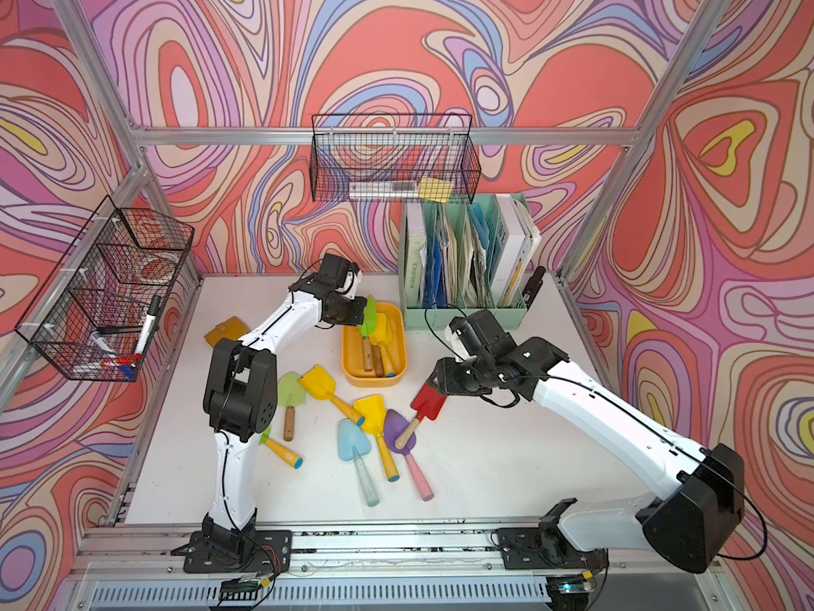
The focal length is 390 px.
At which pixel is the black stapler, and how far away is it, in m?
(535, 283), 1.171 m
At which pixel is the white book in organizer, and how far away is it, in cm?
(518, 253), 98.7 cm
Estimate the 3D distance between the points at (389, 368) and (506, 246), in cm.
42.4
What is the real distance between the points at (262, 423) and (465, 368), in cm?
35.0
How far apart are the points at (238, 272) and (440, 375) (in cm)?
81.0
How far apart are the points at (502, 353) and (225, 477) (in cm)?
47.4
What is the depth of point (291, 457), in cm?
83.8
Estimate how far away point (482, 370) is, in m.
0.632
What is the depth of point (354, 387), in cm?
96.8
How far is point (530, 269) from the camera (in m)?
1.049
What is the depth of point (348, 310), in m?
0.866
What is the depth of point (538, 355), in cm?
54.9
